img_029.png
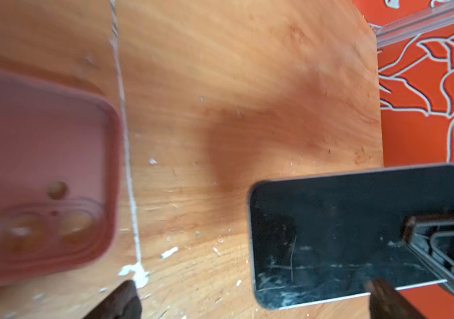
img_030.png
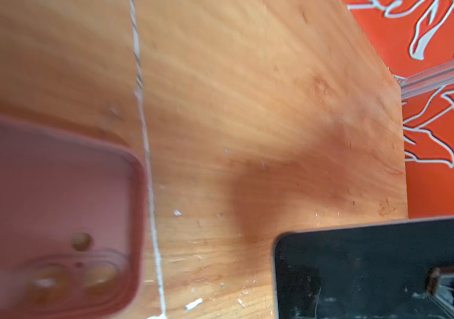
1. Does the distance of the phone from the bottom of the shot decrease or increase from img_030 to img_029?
Increase
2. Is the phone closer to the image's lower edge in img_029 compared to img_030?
No
